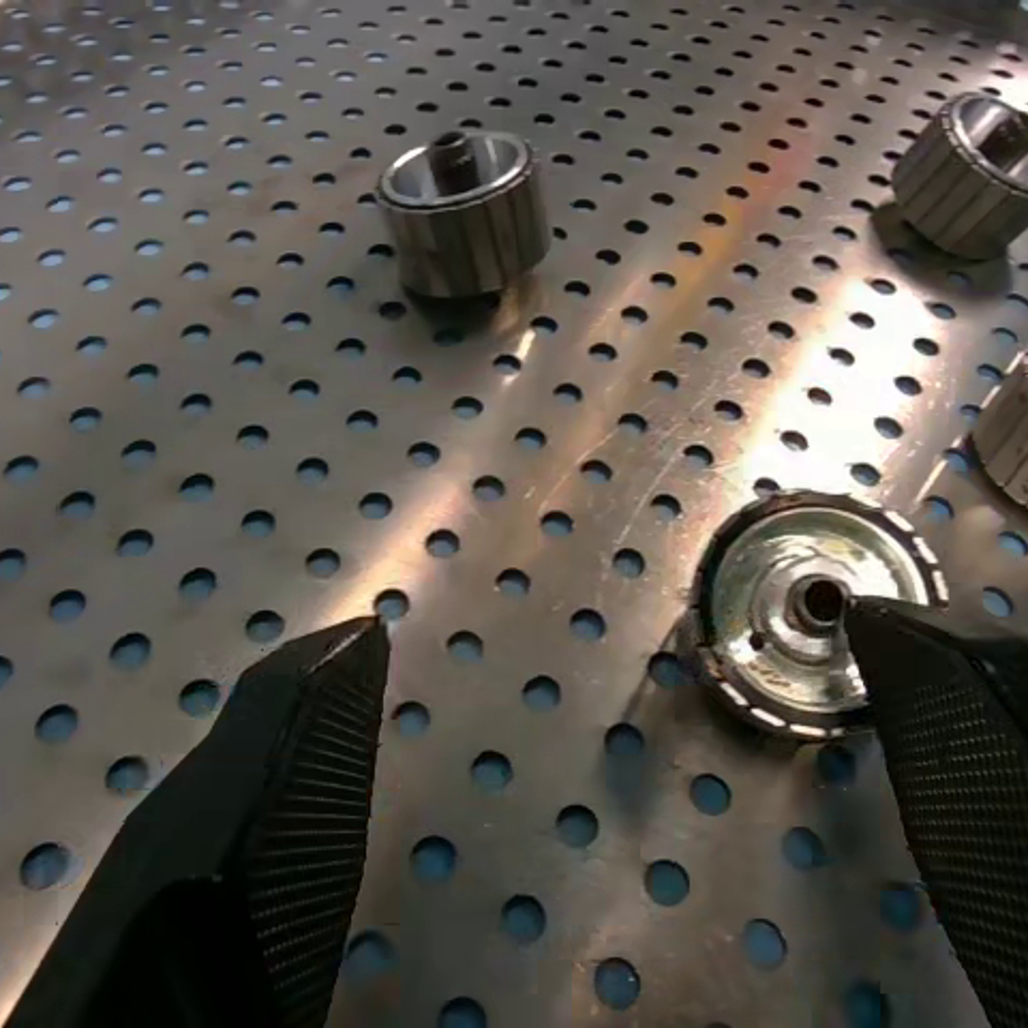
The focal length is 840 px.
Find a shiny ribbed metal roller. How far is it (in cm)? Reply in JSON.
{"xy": [459, 198], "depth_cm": 17.1}
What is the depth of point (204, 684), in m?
0.13
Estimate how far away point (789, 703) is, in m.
0.12
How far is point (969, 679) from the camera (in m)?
0.08
